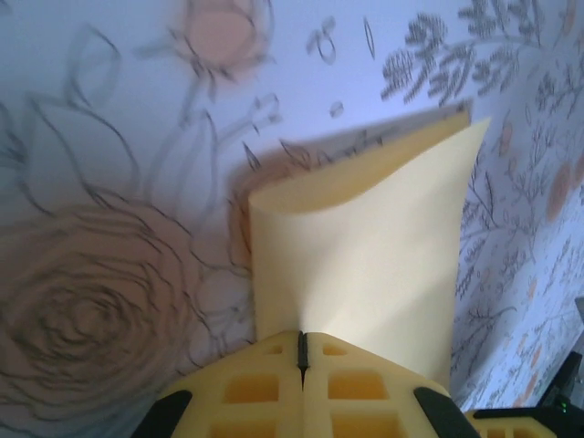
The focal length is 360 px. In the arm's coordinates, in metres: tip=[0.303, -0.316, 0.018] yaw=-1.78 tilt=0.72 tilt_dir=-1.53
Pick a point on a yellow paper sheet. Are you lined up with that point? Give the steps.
Yellow paper sheet: pixel (356, 237)
Going straight down, the gripper lands at: (296, 345)
Gap right in the image ≈ 0.020 m
Gap up in the image ≈ 0.027 m
Image right, in the arm's axes = (cos(yaw), sin(yaw)) = (cos(-1.78), sin(-1.78)) = (-0.208, -0.978)
Image up, in the arm's axes = (-sin(yaw), cos(yaw)) = (0.978, -0.208)
Move = gap right × image right + gap up × image up = 0.020 × (-0.208, -0.978) + 0.027 × (0.978, -0.208) = (0.022, -0.025) m
Goal = tip + move = (0.303, -0.316) + (0.022, -0.025) = (0.325, -0.341) m
Distance to move = √(0.022² + (-0.025)²) = 0.033 m
Lined up (within 0.02 m)? 0.033 ≥ 0.02, so no
